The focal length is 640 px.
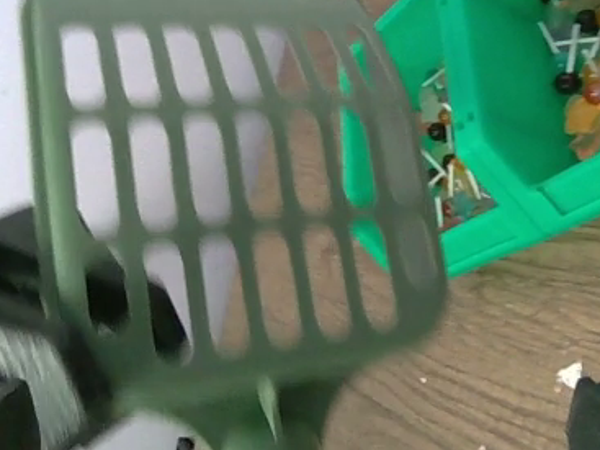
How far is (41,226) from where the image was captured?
121mm

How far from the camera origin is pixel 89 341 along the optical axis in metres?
0.112

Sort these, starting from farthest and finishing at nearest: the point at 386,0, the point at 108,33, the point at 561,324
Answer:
the point at 386,0 → the point at 561,324 → the point at 108,33

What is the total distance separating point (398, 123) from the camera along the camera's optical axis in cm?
14.4

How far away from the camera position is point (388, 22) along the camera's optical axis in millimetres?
440

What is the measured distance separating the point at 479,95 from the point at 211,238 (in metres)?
0.256

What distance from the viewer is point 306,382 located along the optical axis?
14.0 cm

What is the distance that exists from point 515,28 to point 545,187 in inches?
4.47

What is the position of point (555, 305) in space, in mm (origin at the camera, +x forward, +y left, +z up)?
(370, -146, -46)

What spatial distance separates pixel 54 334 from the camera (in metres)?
0.109

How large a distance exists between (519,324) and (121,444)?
1.969 feet

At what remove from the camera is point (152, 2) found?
0.141 meters

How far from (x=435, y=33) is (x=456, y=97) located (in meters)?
0.107

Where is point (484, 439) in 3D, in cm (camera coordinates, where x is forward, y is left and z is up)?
(39.8, -11.3, -13.0)

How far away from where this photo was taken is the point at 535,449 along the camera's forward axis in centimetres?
36.5

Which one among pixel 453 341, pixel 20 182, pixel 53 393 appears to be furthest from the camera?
pixel 20 182

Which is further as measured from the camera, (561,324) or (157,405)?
(561,324)

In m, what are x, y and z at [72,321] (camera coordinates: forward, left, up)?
(0.113, 0.040, -0.017)

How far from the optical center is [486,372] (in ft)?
1.333

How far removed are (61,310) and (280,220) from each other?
0.147 feet

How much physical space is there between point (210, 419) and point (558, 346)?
11.01 inches

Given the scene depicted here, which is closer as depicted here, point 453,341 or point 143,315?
point 143,315

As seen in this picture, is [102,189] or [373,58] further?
[102,189]
